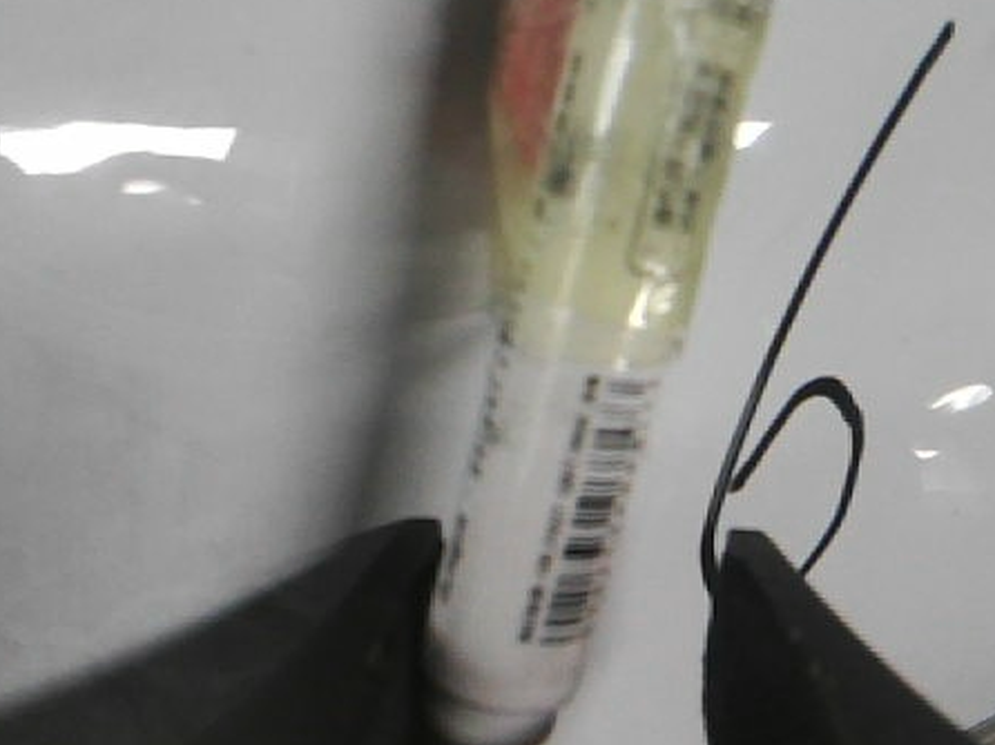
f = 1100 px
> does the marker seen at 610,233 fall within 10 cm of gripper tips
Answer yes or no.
Yes
